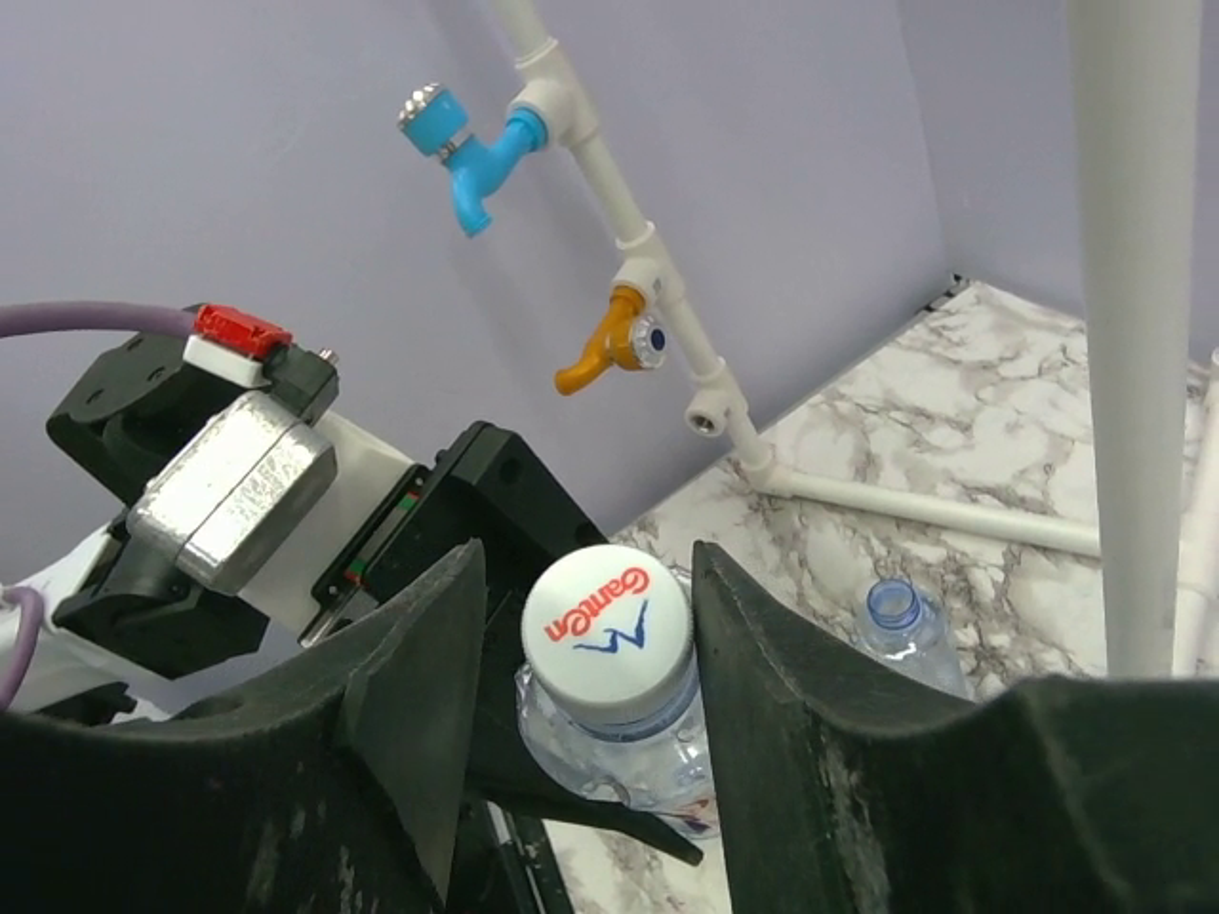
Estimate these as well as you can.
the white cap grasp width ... 3.1 centimeters.
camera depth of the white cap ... 13.8 centimeters.
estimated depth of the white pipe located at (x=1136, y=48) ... 15.7 centimeters.
